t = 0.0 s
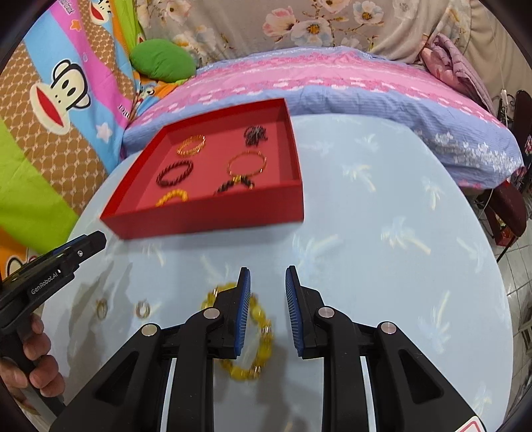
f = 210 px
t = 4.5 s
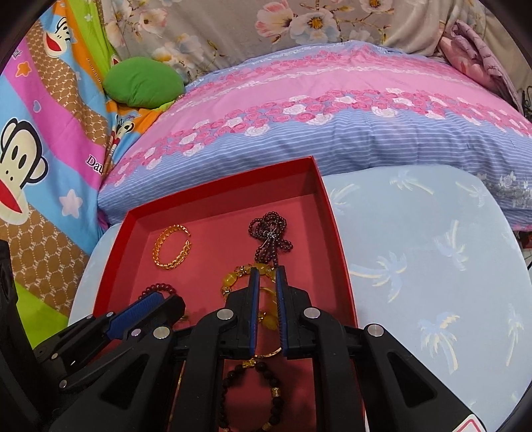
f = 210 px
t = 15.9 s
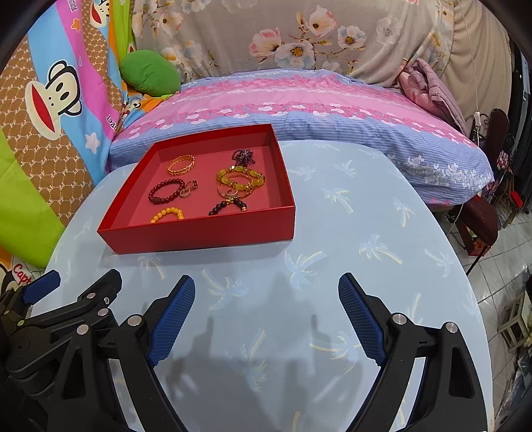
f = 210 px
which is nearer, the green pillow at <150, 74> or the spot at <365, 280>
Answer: When the green pillow at <150, 74> and the spot at <365, 280> are compared by distance to the camera, the closer is the spot at <365, 280>.
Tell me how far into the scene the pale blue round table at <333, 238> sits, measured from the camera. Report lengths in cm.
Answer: Looking through the camera, the pale blue round table at <333, 238> is about 22.5 cm away.
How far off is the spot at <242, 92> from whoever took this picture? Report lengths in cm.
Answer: The camera is separated from the spot at <242, 92> by 64.4 cm.
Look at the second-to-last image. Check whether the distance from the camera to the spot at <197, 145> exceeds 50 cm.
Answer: Nope.
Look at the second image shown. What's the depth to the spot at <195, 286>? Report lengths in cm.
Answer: The camera's distance to the spot at <195, 286> comes out to 18.8 cm.
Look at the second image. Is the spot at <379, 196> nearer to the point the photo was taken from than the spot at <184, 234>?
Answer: Yep.
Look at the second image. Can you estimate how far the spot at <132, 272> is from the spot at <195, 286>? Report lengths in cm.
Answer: The Euclidean distance from the spot at <195, 286> to the spot at <132, 272> measures 10.4 cm.
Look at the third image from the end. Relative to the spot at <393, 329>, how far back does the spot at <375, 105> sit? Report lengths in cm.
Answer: Subtracting the depth of the spot at <393, 329> from that of the spot at <375, 105> gives 26.8 cm.
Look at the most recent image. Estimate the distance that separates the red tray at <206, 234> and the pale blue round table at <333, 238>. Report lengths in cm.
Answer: The estimated distance from the pale blue round table at <333, 238> to the red tray at <206, 234> is 13.9 cm.
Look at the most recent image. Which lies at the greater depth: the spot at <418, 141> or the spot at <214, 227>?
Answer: Comparing how far the spot at <418, 141> and the spot at <214, 227> are from the camera, the farther is the spot at <418, 141>.
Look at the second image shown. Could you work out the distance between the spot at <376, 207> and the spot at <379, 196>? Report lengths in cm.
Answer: The spot at <376, 207> and the spot at <379, 196> sit about 1.5 cm from each other.
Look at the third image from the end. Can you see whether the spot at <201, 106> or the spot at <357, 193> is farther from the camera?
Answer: Given the spot at <201, 106> and the spot at <357, 193>, the farther one from the lens is the spot at <201, 106>.
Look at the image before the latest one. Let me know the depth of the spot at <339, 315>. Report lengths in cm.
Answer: The camera is separated from the spot at <339, 315> by 13.4 cm.
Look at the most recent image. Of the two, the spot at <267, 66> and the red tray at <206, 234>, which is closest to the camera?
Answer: Comparing the spot at <267, 66> and the red tray at <206, 234>, the smaller distance from the camera belongs to the red tray at <206, 234>.
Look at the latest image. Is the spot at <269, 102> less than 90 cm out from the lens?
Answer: Yep.
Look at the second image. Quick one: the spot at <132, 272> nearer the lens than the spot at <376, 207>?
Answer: Nope.
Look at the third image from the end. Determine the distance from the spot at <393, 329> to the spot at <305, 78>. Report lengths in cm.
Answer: The 3D distance between the spot at <393, 329> and the spot at <305, 78> comes to 55.7 cm.
